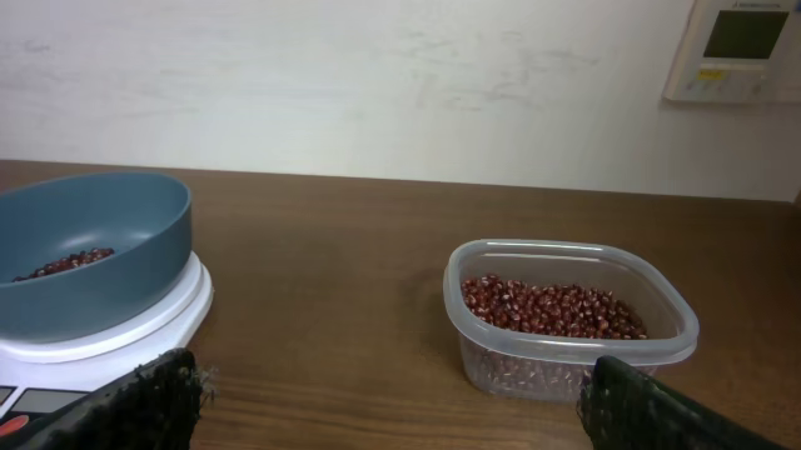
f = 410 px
Question: Is the bowl seen at (123, 211) beyond where the jaws end up after a 50 cm advance along their pointing direction? True or false?
Answer: false

Question: Could you tell me how far to the left or right the white scale seen at (54, 370) is from the fingers?
Answer: It comes to 23.1 cm to the left.

Question: find the forward offset of the white scale seen at (54, 370) from the fingertips along the gripper's pointing direction
Answer: 13.2 cm.

Question: left or right of the jaws: the bowl seen at (123, 211)
Answer: Left, that's it.

